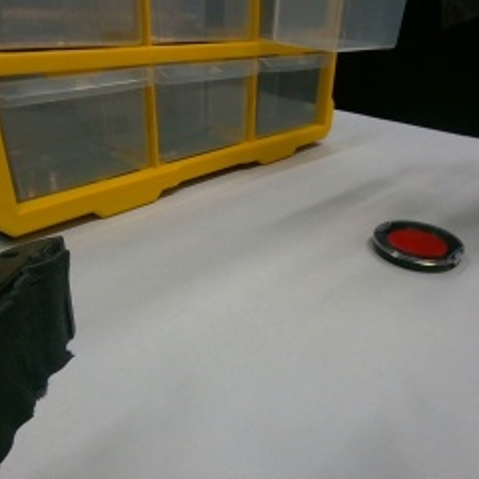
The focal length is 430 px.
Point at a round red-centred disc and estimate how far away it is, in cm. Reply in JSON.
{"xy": [412, 244], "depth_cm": 30.1}
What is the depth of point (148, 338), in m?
0.218
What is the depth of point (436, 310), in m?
0.247
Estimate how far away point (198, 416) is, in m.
0.178
